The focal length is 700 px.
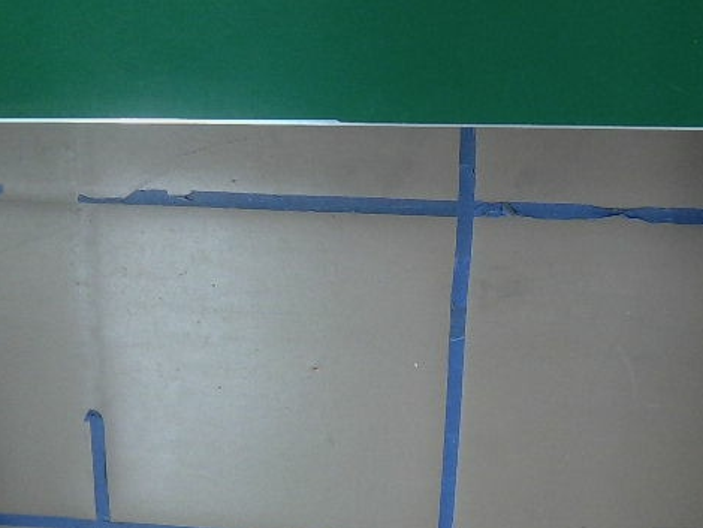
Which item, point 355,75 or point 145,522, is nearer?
point 355,75

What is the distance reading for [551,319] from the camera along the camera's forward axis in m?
0.441

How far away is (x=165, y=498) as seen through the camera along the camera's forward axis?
1.625 feet

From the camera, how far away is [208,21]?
0.362 metres

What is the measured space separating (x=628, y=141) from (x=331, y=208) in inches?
7.33

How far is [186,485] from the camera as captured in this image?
19.35 inches

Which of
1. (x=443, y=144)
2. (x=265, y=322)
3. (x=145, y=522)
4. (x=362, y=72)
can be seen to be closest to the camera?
(x=362, y=72)

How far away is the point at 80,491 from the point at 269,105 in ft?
1.053

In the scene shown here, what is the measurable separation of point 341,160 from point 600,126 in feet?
0.527

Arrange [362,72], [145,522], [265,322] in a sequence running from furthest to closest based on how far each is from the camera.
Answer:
[145,522]
[265,322]
[362,72]

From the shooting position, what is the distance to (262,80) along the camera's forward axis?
362 mm

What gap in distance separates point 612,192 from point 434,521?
25.1cm

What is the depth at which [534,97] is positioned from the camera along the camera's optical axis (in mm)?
348

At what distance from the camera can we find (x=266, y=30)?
1.177 ft

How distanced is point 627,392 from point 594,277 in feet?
0.264

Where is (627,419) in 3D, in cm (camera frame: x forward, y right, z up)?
(44.5, 18.1, -10.2)

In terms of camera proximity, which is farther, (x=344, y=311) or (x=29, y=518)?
(x=29, y=518)

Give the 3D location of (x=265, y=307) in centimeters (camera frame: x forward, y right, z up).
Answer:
(46.2, -5.7, -2.9)

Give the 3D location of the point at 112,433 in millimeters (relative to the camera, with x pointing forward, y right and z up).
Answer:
(491, -167, -119)

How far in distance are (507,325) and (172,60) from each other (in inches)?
9.94

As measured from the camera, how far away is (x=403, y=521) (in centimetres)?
47.7

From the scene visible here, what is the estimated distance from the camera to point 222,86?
0.365m

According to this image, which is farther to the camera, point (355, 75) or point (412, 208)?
point (412, 208)
